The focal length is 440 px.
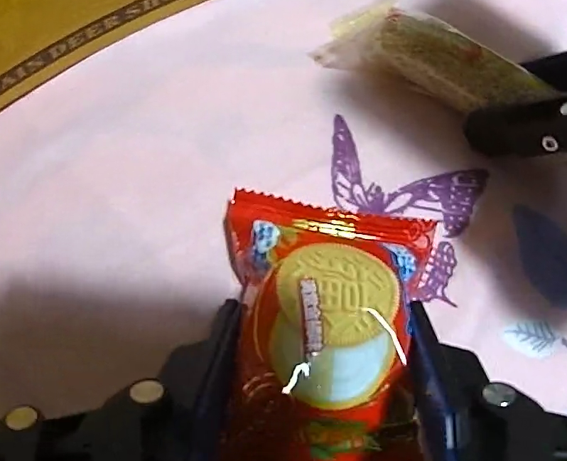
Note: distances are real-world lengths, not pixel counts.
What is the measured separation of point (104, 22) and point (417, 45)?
124 mm

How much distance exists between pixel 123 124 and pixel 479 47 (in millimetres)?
135

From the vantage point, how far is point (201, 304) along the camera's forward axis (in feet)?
0.432

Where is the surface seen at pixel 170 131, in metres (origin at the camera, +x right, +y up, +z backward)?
(-0.042, 0.035, -0.153)

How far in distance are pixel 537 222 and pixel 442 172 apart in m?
0.041

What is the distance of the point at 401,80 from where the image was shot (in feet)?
0.529

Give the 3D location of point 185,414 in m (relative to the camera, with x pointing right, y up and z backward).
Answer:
(-0.019, -0.036, -0.078)

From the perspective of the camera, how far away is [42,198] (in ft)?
0.470

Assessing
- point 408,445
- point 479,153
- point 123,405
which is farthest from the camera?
point 479,153

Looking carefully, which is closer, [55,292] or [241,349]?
[241,349]

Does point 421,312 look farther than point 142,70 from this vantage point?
No

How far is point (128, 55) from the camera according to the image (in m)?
0.164

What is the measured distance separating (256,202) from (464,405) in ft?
0.272

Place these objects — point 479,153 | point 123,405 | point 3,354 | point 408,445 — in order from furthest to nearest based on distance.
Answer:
point 479,153 > point 3,354 > point 408,445 > point 123,405

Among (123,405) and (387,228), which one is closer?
(123,405)

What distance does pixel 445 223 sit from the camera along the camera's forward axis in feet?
0.463

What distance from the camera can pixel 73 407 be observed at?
0.390 feet

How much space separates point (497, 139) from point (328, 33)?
83 mm

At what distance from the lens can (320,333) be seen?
10.3cm

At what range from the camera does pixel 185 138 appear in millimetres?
151

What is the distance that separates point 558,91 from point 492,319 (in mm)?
91

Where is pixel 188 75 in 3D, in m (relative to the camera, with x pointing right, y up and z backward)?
(-0.038, 0.060, -0.161)

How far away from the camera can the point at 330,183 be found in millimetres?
146
